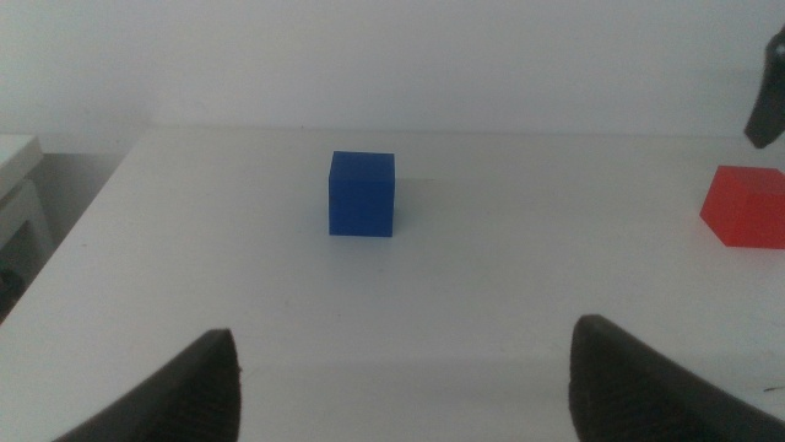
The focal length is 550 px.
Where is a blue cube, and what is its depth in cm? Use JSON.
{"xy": [361, 171], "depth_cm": 42.3}
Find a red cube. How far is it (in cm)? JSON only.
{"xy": [742, 213], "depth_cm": 43.7}
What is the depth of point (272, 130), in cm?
62.1
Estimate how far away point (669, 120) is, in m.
0.64
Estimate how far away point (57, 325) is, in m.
0.34
